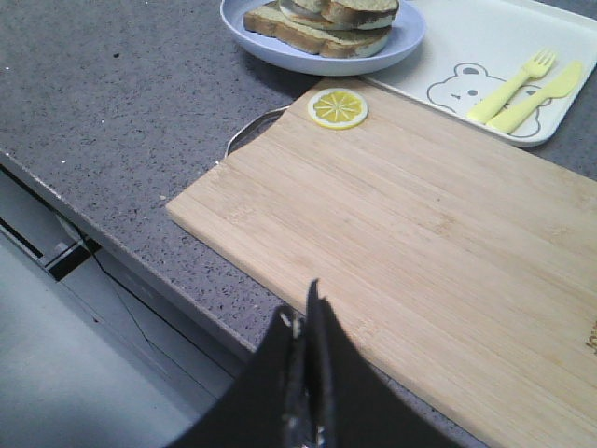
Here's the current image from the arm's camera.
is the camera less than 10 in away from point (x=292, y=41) No.
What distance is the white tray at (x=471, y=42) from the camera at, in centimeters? Depth: 54.2 cm.
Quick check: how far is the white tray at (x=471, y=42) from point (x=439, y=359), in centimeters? Roughly 40.2 cm in a straight line.
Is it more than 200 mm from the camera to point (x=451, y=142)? Yes.
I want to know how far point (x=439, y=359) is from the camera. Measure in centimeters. 28.9 cm from the camera.
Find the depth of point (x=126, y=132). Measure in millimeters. The camera is 448 mm from point (x=126, y=132).
